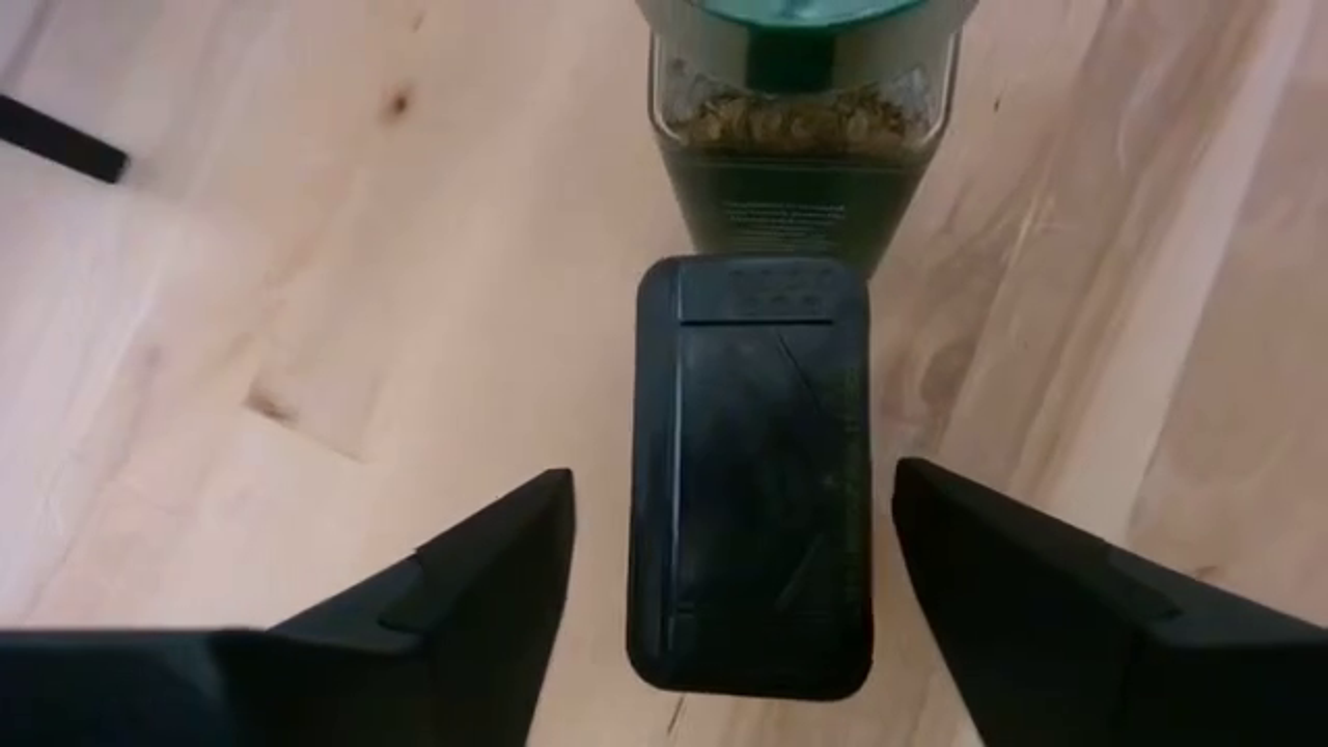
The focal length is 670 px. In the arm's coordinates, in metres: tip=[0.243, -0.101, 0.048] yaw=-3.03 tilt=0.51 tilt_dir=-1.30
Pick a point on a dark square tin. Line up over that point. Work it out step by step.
Dark square tin: pixel (750, 467)
Spot straight below the gripper: (731, 497)
Error right in the image: about 0.003 m
Error up in the image: about 0.005 m
Image right, in the arm's axes = (cos(yaw), sin(yaw)) = (cos(-3.03), sin(-3.03)) = (-0.994, -0.111)
Image up, in the arm's axes = (-sin(yaw), cos(yaw)) = (0.111, -0.994)
Move = error right * image right + error up * image up = 0.003 * (-0.994, -0.111) + 0.005 * (0.111, -0.994) = (-0.002, -0.005) m
Goal = tip + move = (0.243, -0.101) + (-0.002, -0.005) = (0.241, -0.106) m
Distance to move = sqrt((-0.002)^2 + (-0.005)^2) = 0.005 m
Lined up already (within 0.02 m)? 0.005 < 0.02, so yes
